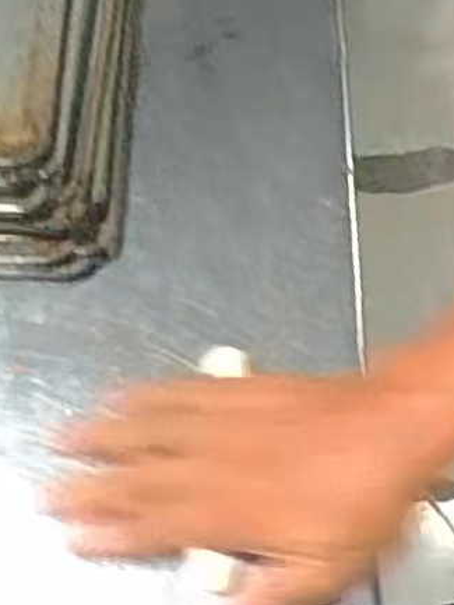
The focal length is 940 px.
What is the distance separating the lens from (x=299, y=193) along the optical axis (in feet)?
1.752

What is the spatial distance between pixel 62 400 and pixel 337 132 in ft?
0.751

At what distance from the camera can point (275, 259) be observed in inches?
20.03

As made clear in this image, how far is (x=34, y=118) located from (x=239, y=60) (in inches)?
6.11

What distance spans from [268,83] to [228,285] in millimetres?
138

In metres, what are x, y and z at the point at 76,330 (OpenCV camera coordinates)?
(-0.076, 0.014, 0.472)

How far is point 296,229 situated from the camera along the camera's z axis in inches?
20.49

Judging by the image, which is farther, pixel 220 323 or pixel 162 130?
pixel 162 130

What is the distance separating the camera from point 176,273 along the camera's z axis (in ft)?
1.612

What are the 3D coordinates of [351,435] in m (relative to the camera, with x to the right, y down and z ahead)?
(0.052, 0.056, 0.397)

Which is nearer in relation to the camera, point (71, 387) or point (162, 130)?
point (71, 387)

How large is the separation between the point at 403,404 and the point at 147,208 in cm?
18.4

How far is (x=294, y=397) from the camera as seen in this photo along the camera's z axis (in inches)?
16.12

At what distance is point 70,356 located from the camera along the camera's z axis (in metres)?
0.463

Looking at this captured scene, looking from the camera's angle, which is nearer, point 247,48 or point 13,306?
point 13,306

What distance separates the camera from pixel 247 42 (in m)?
0.571

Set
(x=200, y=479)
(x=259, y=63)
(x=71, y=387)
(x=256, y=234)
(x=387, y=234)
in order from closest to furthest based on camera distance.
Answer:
(x=200, y=479), (x=71, y=387), (x=256, y=234), (x=259, y=63), (x=387, y=234)

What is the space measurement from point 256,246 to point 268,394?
0.120 meters

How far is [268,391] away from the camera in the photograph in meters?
0.414

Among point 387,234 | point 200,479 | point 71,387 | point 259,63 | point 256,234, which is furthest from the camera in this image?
point 387,234

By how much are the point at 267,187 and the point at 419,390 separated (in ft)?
0.593

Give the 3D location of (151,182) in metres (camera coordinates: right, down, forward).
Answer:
(-0.041, -0.063, 0.515)

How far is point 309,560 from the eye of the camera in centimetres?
38.4
